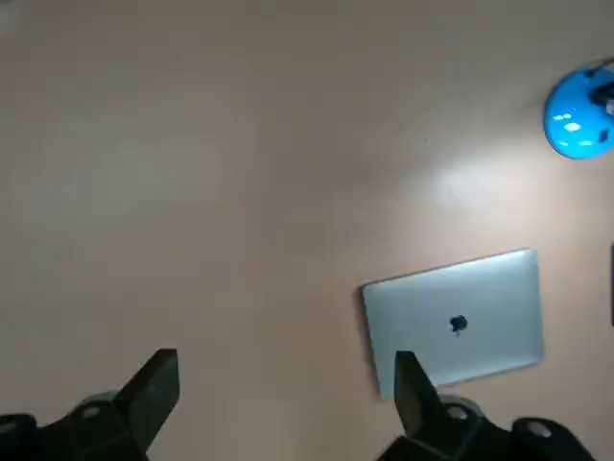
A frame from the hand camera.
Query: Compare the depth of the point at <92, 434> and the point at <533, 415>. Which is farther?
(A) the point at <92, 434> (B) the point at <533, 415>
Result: B
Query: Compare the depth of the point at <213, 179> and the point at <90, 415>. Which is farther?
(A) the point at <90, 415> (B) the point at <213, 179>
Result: B
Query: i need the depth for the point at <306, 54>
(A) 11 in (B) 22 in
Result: B
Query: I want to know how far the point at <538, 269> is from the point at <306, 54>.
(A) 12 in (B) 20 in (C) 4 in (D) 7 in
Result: B
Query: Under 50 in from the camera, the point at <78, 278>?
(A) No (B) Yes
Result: B
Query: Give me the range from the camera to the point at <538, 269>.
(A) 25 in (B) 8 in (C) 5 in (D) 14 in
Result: A
